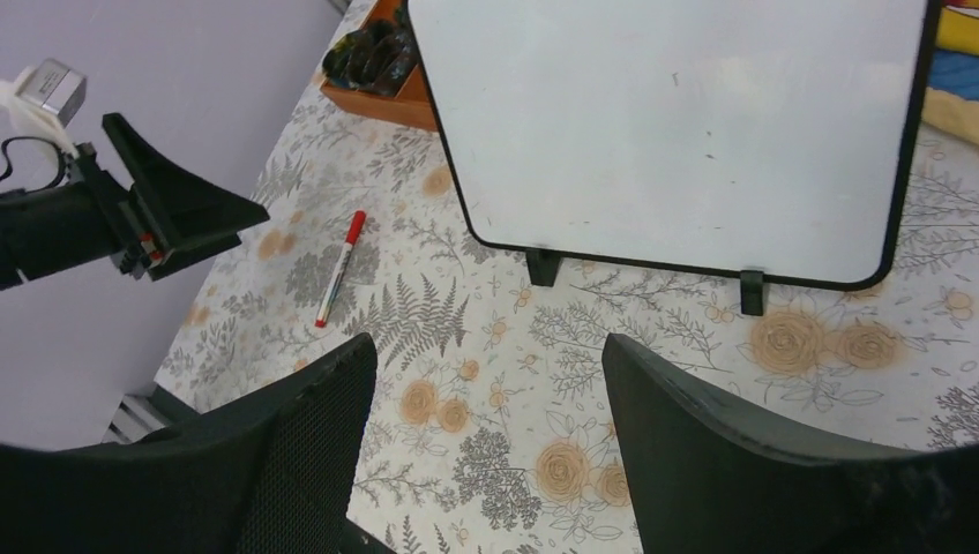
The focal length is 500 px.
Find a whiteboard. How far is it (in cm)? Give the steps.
Position in the image: (674, 132)
Opposite edges: (445, 144), (901, 144)
Size in the image = 901 − 445 = 456 px
Physical size ≈ 28.6 cm
Distance = focal length × physical size ÷ size in the image = 500 × 28.6 ÷ 456 = 31.4 cm
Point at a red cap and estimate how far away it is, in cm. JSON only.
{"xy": [358, 214], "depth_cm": 57.4}
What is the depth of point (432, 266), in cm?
49.5
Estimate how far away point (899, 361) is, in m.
0.279
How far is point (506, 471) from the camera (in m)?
0.374
